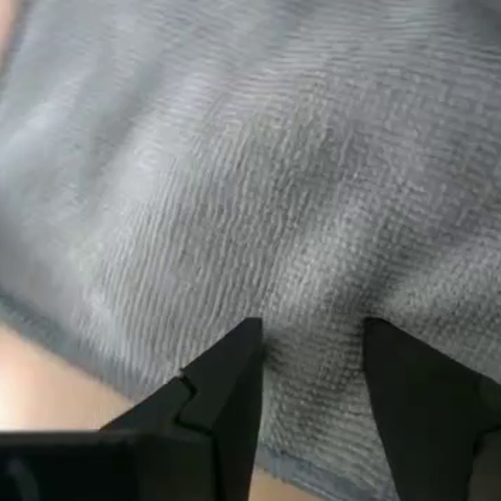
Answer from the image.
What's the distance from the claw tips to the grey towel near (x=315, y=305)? 0.5 in from the fingertips.
